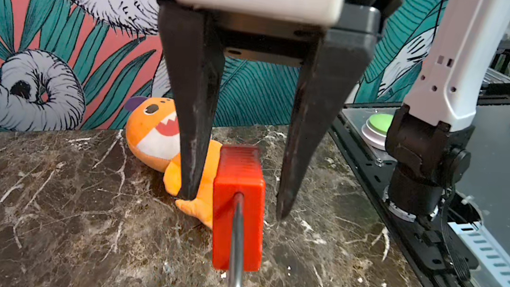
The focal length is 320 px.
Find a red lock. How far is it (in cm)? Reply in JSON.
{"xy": [238, 176], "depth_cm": 12.7}
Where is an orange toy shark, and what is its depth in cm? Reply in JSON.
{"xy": [152, 127], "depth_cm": 47.9}
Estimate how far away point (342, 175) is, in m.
0.533
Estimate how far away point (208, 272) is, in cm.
38.0
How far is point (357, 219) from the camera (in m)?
0.454
